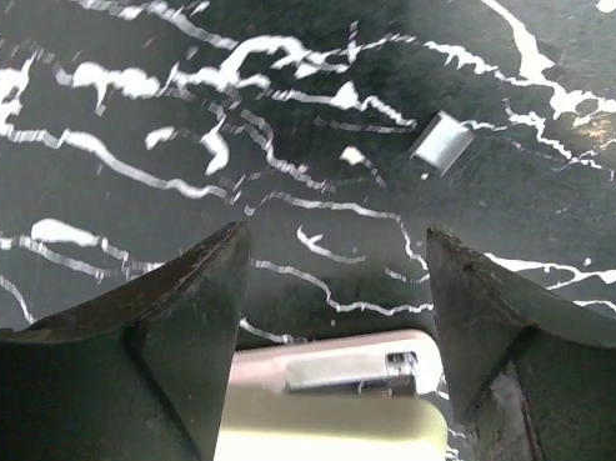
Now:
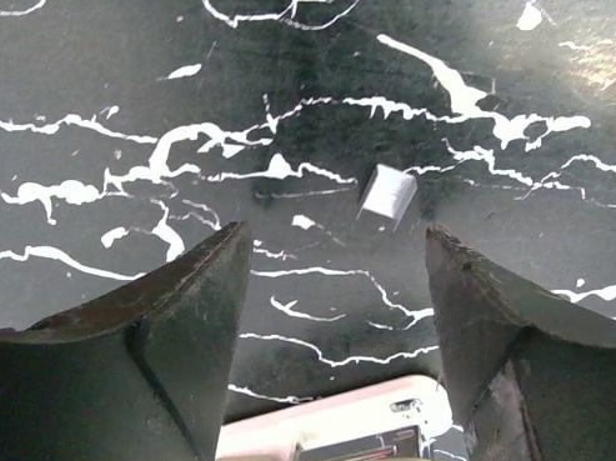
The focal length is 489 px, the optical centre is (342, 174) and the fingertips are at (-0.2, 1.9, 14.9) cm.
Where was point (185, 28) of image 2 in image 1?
out of view
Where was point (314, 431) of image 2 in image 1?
[303, 372]
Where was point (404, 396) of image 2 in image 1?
[400, 348]
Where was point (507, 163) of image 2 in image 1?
[554, 133]
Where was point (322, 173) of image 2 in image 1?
[385, 111]
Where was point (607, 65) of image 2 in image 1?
out of view
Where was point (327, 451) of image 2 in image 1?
[320, 388]
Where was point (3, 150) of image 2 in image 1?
[74, 23]
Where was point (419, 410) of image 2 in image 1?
[411, 365]
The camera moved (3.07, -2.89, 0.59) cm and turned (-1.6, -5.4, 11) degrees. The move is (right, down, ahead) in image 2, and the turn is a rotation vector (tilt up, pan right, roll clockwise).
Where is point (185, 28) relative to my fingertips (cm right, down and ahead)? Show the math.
In image 1: out of view, so can't triangulate
Depth by eye ≈ 13.4 cm
Right of the camera = (x - centre x) · depth / focal length = (185 - 342) · 13.4 / 489 = -4.3 cm
Down from the camera = (y - centre y) · depth / focal length = (28 - 174) · 13.4 / 489 = -4.0 cm
From the fingertips = (right, down, depth) - fingertips = (-4.3, -4.0, 13.4) - (-0.2, 1.9, 14.9) = (-4.1, -5.9, -1.5) cm
Would closing now pinch that exact spot? no
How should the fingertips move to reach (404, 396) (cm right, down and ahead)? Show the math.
In image 1: (400, 348)
Lens distortion: small
Corrected for the turn = (400, 348) rotated by (1.6, 5.4, -11) degrees = (478, 317)
Parallax in y = 317 - 396 = -79 px
Pixels from centre = 317 - 174 = 143 px
Depth = (focal length · move down - pixels from centre · move ahead) / parallax = (489 · (-2.89) - 143 · 0.59) / (-79) = (-1413.21 - 84.37) / (-79) = -1497.58 / (-79) = 19.0 cm
Right of the camera = (x - centre x) · depth / focal length = (404 - 342) · 19.0 / 489 = 2.4 cm
Down from the camera = (y - centre y) · depth / focal length = (396 - 174) · 19.0 / 489 = 8.6 cm
From the fingertips = (right, down, depth) - fingertips = (2.4, 8.6, 19.0) - (-0.2, 1.9, 14.9) = (2.6, 6.7, 4.1) cm
Would closing now pinch that exact spot? no
